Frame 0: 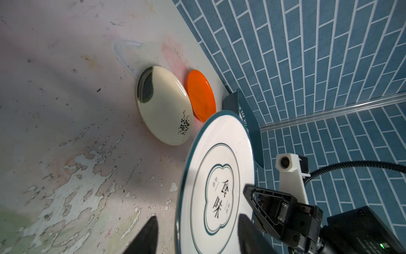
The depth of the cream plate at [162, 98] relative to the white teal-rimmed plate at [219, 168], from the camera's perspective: farther.
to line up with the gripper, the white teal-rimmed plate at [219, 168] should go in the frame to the left.
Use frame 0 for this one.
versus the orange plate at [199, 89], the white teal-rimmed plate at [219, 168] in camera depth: closer
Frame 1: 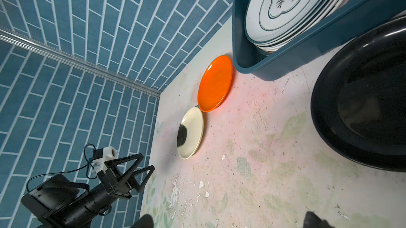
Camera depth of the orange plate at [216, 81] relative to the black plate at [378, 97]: farther.
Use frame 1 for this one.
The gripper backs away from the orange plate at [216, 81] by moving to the right.
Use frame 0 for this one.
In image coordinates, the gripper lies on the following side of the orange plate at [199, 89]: left.
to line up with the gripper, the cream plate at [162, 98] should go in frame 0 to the right.
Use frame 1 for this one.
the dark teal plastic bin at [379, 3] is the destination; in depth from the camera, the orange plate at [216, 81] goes closer
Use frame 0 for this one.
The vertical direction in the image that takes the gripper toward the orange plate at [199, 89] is up.
